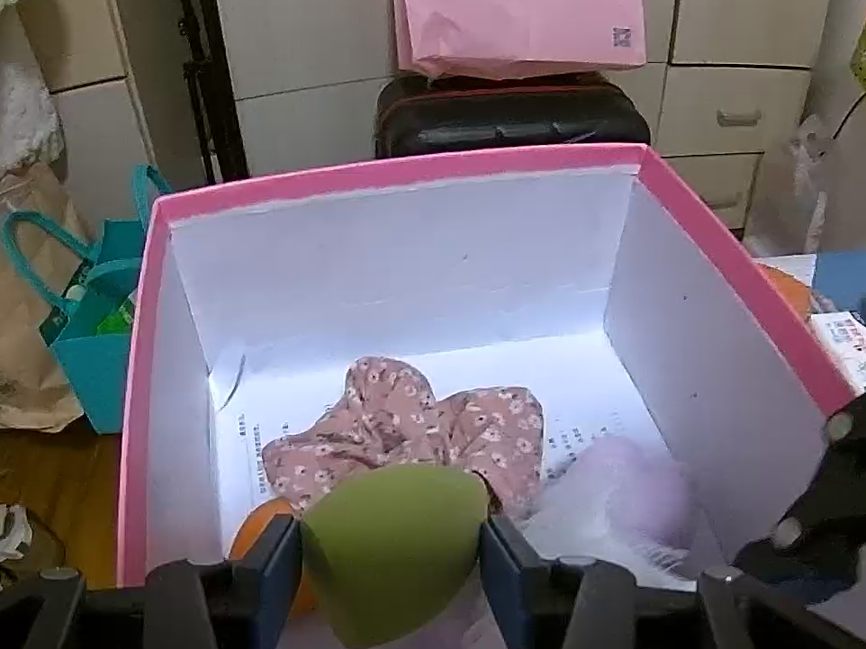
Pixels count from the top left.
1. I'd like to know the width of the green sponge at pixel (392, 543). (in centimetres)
4.5 centimetres
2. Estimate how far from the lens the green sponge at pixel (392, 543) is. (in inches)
5.8 inches
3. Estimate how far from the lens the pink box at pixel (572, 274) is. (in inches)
11.9 inches
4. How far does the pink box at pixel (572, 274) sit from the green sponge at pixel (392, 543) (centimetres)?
19.5 centimetres
